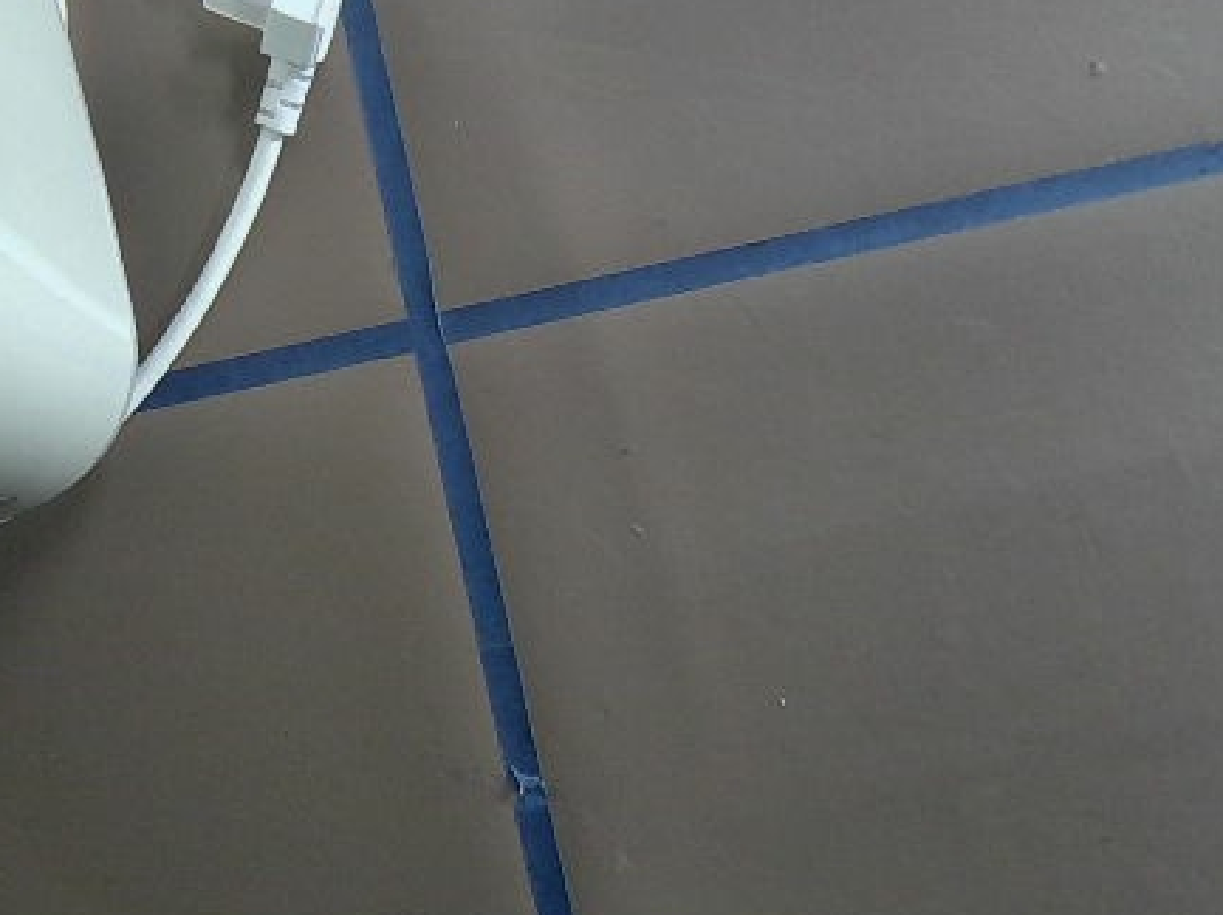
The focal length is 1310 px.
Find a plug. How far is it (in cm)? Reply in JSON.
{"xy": [297, 7], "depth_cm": 35.3}
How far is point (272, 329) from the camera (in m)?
0.383
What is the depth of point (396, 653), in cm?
37.8
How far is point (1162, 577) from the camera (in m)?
0.376
